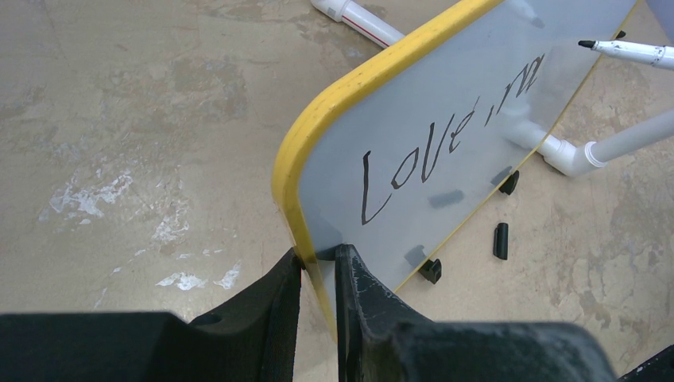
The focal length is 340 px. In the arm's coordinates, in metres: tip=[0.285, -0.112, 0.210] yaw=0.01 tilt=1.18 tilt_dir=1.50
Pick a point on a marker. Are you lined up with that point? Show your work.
Marker: at (652, 55)
Spot straight below the gripper: (323, 250)
Error right in the image ≈ 0.152 m
Error up in the image ≈ 0.093 m
Image right, in the arm's axes = (cos(yaw), sin(yaw)) = (cos(0.01), sin(0.01)) = (1.000, 0.010)
Image up, in the arm's axes = (-sin(yaw), cos(yaw)) = (-0.010, 1.000)
Move = error right × image right + error up × image up = 0.152 × (1.000, 0.010) + 0.093 × (-0.010, 1.000) = (0.151, 0.095) m
Target = tip + move = (0.285, -0.112) + (0.151, 0.095) = (0.436, -0.017) m
Length of the move = √(0.151² + 0.095²) = 0.178 m
Lined up (within 0.02 m)? 0.178 ≥ 0.02, so no
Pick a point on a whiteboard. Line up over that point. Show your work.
Whiteboard: at (417, 149)
Spot straight below the gripper: (323, 250)
Error right in the image ≈ 0.031 m
Error up in the image ≈ 0.037 m
Image right, in the arm's axes = (cos(yaw), sin(yaw)) = (cos(0.01), sin(0.01)) = (1.000, 0.010)
Image up, in the arm's axes = (-sin(yaw), cos(yaw)) = (-0.010, 1.000)
Move = error right × image right + error up × image up = 0.031 × (1.000, 0.010) + 0.037 × (-0.010, 1.000) = (0.031, 0.037) m
Target = tip + move = (0.285, -0.112) + (0.031, 0.037) = (0.316, -0.075) m
Length of the move = √(0.031² + 0.037²) = 0.048 m
Lined up already (within 0.02 m)? 0.048 ≥ 0.02, so no
